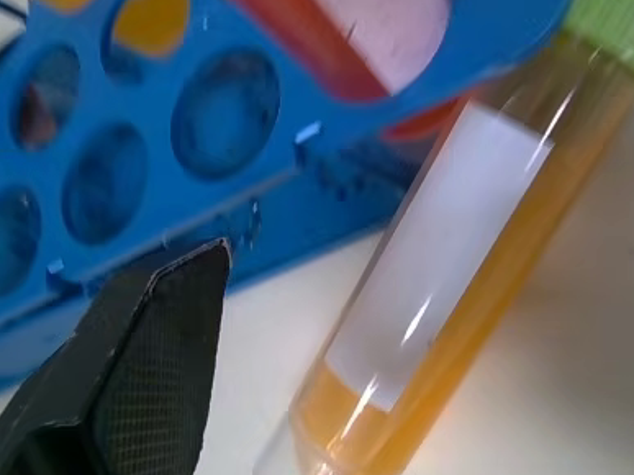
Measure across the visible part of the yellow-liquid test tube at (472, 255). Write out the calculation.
Physical span ≈ 2.9 cm
Edge pixels: (403, 208), (519, 287)
Span in pixels = sqrt((519 - 403)^2 + (287 - 208)^2) = 140 px
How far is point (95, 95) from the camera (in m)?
0.14
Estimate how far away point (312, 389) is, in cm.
14.7
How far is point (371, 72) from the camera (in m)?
0.10
